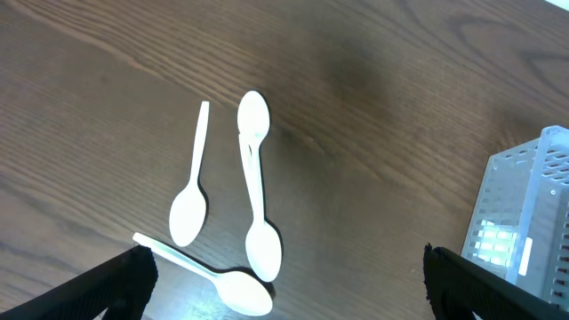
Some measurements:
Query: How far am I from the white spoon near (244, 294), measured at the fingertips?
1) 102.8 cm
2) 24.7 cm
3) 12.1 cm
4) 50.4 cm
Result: 2) 24.7 cm
